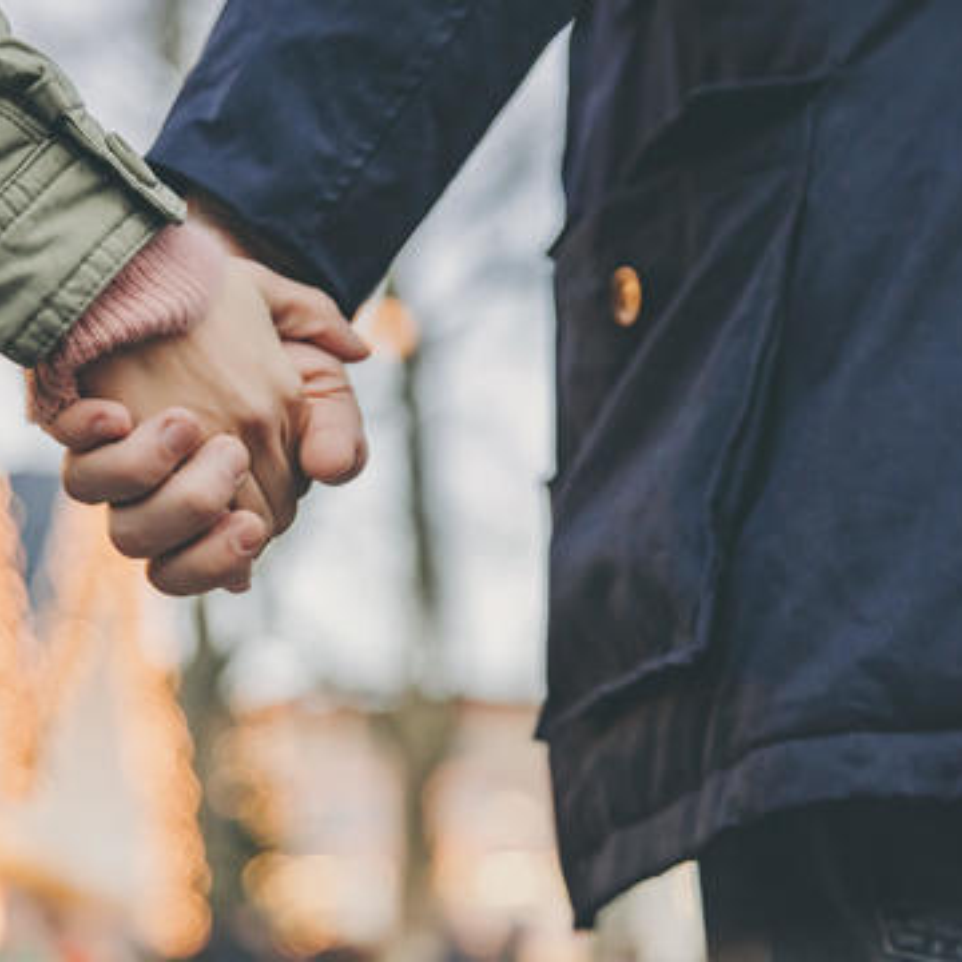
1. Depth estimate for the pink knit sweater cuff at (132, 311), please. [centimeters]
94.2 cm
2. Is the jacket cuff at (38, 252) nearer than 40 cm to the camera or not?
Nope
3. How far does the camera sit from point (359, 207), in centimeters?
97.0 cm
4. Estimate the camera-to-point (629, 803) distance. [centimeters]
89.7 cm
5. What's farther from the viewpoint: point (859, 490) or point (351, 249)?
Point (351, 249)
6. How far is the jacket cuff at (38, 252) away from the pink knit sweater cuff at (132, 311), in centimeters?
4.8 cm
